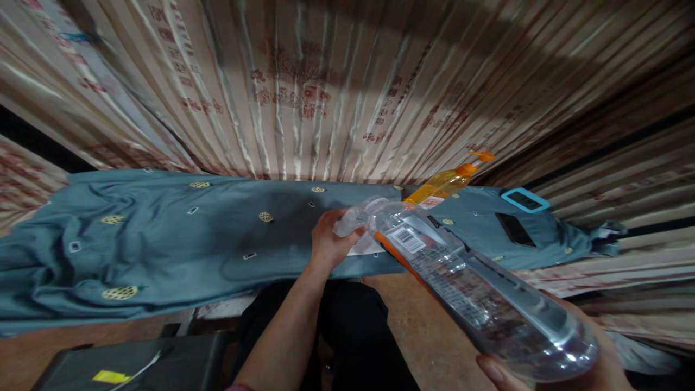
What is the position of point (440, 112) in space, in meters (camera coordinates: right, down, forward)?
(0.351, -0.410, 0.618)

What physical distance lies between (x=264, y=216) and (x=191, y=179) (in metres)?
0.23

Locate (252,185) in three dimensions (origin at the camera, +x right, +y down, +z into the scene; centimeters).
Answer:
(-25.1, -5.4, 48.5)

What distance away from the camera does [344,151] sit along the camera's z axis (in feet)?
2.31

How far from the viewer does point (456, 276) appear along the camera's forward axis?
0.16m

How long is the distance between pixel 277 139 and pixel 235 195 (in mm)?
332

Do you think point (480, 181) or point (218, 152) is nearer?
point (218, 152)

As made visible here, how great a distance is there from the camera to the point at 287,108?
1.786 ft

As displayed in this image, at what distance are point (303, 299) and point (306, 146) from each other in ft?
2.11

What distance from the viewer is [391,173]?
84.2cm

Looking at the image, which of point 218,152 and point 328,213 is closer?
point 328,213

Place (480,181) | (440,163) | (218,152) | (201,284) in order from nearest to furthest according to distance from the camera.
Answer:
(201,284) → (218,152) → (440,163) → (480,181)

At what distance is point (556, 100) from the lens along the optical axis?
0.67m

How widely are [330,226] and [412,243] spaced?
142mm

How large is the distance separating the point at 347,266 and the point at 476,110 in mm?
877

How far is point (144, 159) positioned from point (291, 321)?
1.08m

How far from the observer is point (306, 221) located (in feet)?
1.49

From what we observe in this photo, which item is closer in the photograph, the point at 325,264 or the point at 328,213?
the point at 325,264

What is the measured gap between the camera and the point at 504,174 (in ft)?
3.41

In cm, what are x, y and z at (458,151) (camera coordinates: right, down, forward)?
(58.6, -32.0, 87.3)

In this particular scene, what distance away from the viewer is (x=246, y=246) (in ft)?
1.24

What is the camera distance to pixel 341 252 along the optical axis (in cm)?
27.3

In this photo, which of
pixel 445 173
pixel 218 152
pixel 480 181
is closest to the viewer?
pixel 445 173
